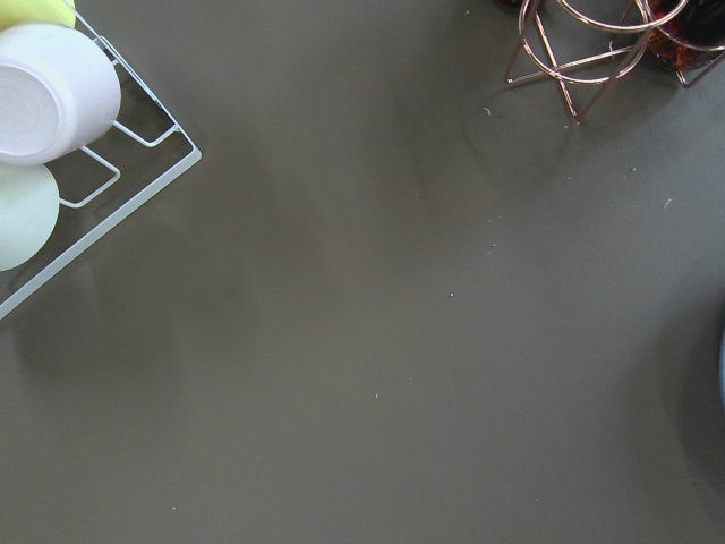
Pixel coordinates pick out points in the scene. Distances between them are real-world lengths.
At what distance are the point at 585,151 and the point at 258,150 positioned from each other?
25.2cm

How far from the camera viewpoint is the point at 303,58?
42.4cm

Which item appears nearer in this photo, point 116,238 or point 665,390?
point 665,390

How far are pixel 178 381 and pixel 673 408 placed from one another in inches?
14.05

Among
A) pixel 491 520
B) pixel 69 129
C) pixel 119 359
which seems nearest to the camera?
pixel 69 129

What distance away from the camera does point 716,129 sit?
401 mm

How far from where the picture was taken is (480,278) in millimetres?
391

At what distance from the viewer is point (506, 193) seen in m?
0.400

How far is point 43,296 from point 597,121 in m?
0.447

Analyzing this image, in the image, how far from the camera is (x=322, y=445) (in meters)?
0.378

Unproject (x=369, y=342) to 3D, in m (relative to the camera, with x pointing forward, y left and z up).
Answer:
(0.388, -0.005, -0.050)

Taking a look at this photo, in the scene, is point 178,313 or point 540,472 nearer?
point 540,472

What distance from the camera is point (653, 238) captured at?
0.390m

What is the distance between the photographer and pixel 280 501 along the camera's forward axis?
373 millimetres

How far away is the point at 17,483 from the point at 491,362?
35.7 centimetres

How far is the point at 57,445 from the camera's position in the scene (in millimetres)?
386

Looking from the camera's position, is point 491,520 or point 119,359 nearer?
point 491,520

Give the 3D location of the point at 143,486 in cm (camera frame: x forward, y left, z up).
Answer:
(37.9, 15.8, -15.2)

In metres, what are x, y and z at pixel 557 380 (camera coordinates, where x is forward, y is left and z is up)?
(0.378, -0.140, -0.075)

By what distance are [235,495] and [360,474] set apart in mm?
91

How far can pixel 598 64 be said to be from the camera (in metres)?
0.413

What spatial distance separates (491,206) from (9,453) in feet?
1.320

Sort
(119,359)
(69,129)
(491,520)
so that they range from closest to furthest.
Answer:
(69,129), (491,520), (119,359)
